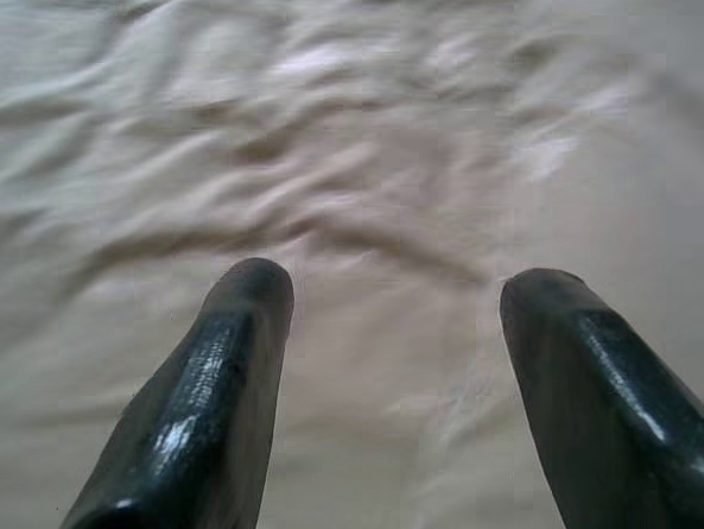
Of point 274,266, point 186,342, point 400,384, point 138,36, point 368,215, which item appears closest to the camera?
point 186,342

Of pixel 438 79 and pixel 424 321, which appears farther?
pixel 438 79

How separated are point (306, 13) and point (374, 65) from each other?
0.095 metres

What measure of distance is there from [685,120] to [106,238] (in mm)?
384

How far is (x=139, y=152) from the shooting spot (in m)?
0.372

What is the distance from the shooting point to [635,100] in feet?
1.017

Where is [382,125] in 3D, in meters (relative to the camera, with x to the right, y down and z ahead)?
(0.027, -0.121, 0.421)

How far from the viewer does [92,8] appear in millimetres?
444

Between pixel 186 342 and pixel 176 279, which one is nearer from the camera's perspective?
pixel 186 342

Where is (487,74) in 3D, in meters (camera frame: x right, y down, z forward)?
(0.135, -0.189, 0.473)

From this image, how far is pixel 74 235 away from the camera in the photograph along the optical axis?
12.96 inches

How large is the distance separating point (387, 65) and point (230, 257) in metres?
0.251

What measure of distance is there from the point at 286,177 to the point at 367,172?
0.065m

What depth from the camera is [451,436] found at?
29.7 cm

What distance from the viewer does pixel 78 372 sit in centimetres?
28.9

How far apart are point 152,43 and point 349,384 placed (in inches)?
13.65

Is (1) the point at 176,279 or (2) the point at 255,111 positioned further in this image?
(2) the point at 255,111

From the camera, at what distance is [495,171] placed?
416mm

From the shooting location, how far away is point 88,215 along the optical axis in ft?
1.110

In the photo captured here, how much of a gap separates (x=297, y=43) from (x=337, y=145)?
0.133 m

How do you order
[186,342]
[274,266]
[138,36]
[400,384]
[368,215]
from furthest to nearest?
[138,36], [368,215], [400,384], [274,266], [186,342]

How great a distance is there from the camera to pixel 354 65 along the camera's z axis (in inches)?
17.85

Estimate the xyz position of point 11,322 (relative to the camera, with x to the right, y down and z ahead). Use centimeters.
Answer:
(-20.6, 3.5, 29.8)
